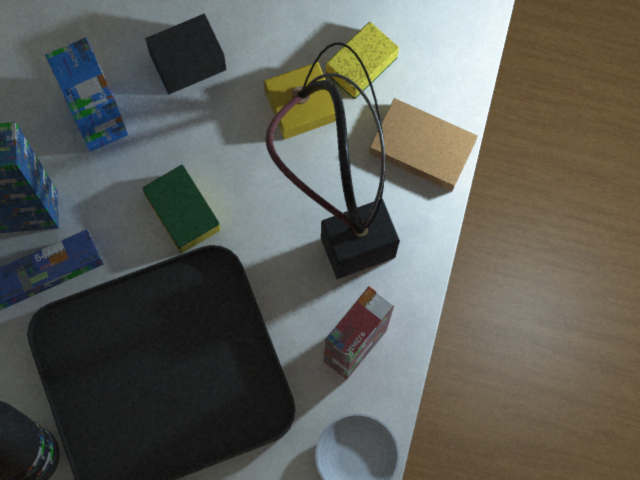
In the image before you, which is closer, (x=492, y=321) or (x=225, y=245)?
(x=225, y=245)

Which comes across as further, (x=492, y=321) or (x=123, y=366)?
(x=492, y=321)

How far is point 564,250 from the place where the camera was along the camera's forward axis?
2.614m

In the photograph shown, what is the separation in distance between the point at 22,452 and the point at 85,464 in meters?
0.230

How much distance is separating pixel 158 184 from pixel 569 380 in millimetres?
978

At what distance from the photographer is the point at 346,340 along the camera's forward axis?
175.2 cm

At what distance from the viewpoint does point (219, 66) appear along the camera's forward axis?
2003 mm

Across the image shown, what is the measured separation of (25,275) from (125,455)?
0.934 feet

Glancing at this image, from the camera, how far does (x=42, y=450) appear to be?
1762 mm

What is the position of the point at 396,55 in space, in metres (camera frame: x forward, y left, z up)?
(2.018, -0.112, 0.270)

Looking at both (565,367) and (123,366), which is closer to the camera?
(123,366)

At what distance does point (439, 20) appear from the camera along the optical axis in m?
2.052

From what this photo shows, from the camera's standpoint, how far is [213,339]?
1.924 meters

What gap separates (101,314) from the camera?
1.931 m

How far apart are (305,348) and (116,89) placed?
0.473m

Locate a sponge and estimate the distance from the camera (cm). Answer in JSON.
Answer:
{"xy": [181, 208], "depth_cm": 193.6}

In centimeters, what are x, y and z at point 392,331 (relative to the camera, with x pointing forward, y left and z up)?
(193.3, -10.2, -12.8)

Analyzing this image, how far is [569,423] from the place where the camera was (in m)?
2.531
